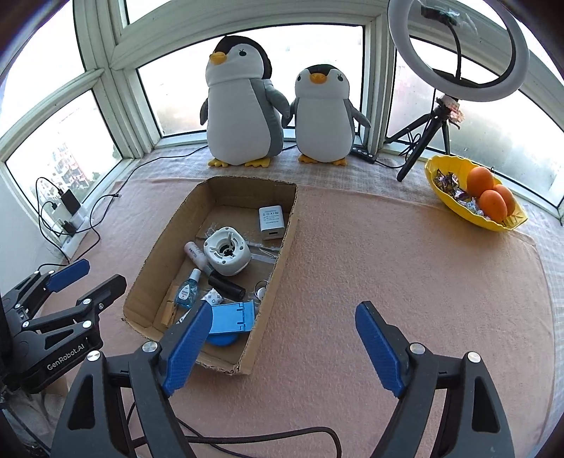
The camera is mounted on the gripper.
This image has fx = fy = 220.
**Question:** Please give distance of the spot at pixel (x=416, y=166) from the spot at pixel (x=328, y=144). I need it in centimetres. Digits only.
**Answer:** 23.3

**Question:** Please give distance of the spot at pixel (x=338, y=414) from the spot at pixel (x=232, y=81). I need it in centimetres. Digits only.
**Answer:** 54.2

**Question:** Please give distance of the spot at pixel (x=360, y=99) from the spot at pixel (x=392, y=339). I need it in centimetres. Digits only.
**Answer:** 50.9

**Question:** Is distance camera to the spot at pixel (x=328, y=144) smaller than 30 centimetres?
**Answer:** no

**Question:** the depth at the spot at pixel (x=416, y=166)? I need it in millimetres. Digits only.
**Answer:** 428

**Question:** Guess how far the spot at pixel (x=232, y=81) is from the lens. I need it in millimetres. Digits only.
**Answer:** 322

